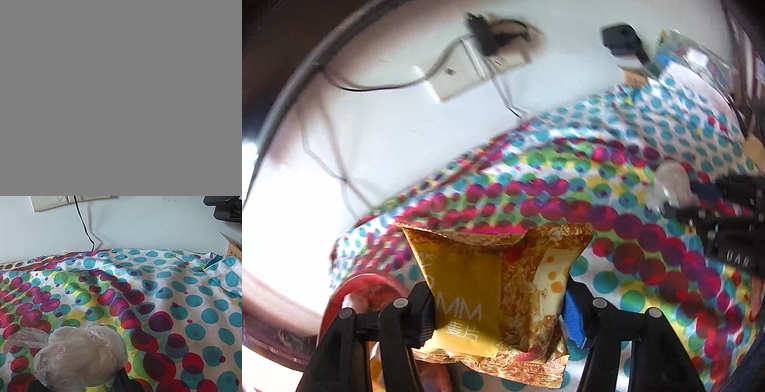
Prompt: What depth does the camera see point (x=219, y=322) at?
[A] 0.181 metres [B] 0.122 metres
Response: A

Prompt: What depth does the camera see point (x=5, y=272) at?
[A] 0.300 metres [B] 0.168 metres [C] 0.535 metres
Response: A

Prompt: What depth does the camera see point (x=134, y=378) at?
[A] 0.131 metres [B] 0.220 metres
Response: A

Prompt: What depth does the camera see point (x=180, y=390) at?
[A] 0.029 metres [B] 0.076 metres [C] 0.047 metres [D] 0.122 metres
Response: D

Prompt: What depth does the camera see point (x=47, y=330) at?
[A] 0.296 metres [B] 0.188 metres [C] 0.466 metres
Response: B

Prompt: What depth does the camera see point (x=55, y=373) at?
[A] 0.078 metres [B] 0.157 metres [C] 0.039 metres
Response: A

Prompt: How far back from the lens is point (x=46, y=287)?
[A] 0.430 metres [B] 0.267 metres
Response: B

